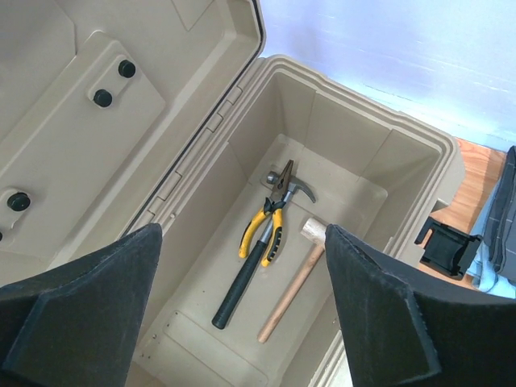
Input: How far across, left or right, is the wooden mallet from the jaws in inches?
Output: right 3.6 in
Input: How close are the fingertips to the handle at (244,276), distance-wise in inches?
Output: 12.5 in
Input: Robot self-check: advance 15 in in gripper direction; still short of the wooden mallet? Yes or no?
Output: no
